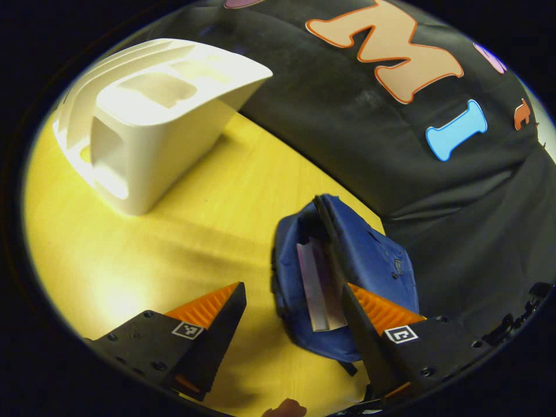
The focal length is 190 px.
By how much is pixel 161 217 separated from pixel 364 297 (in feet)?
0.940

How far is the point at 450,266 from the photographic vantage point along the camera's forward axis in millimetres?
449

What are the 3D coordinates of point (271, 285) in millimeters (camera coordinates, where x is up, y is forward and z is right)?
(-149, 293, -13)

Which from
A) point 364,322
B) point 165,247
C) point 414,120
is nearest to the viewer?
point 364,322

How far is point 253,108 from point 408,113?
447 mm

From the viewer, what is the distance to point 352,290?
0.130 m

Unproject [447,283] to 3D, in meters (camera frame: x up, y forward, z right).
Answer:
(-0.376, 0.482, 0.726)

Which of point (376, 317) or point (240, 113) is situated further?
point (240, 113)

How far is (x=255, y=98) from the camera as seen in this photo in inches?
17.28

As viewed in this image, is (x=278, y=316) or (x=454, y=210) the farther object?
(x=454, y=210)

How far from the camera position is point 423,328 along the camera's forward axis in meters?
0.054

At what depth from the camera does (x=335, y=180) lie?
570 millimetres

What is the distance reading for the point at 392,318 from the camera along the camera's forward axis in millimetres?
80

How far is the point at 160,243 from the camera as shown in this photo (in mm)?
229

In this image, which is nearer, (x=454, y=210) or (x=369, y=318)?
(x=369, y=318)

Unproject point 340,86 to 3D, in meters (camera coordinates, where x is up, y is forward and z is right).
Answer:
(0.358, 0.358, 0.147)

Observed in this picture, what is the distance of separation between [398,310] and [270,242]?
274 millimetres

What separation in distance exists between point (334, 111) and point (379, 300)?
0.494 meters

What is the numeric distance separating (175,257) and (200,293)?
68mm

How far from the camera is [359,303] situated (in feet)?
0.355

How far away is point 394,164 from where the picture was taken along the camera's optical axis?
16.94 inches

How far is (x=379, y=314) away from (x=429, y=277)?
2.377 feet

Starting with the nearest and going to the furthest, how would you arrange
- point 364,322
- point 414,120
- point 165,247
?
point 364,322 < point 165,247 < point 414,120
